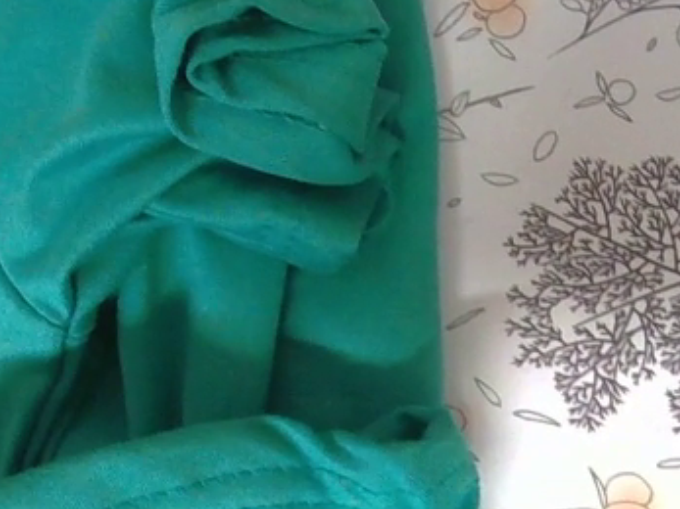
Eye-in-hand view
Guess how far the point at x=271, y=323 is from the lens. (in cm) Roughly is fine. The camera is 16 centimetres from the point at x=271, y=323.
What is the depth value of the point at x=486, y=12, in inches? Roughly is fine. I'd say 7 inches.
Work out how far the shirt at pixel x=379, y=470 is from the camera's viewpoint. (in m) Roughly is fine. The shirt at pixel x=379, y=470 sits about 0.14 metres away.
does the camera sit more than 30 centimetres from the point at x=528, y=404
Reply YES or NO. NO
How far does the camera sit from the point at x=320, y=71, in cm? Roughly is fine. Looks like 15 centimetres.
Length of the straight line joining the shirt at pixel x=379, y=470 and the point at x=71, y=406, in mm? Estimated: 70 millimetres.
